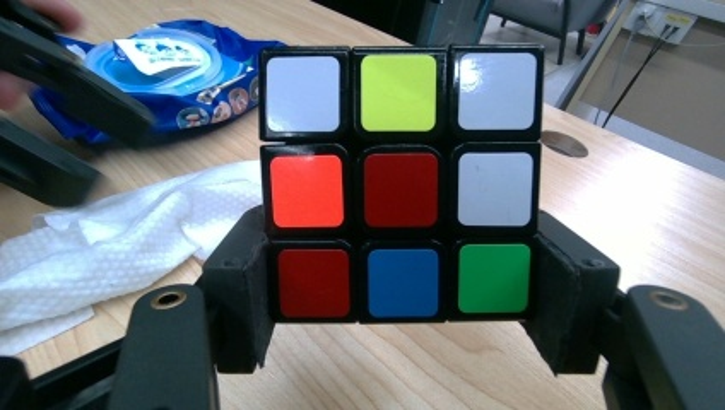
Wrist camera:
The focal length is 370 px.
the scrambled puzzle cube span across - 2.3 inches
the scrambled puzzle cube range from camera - 3.0 inches
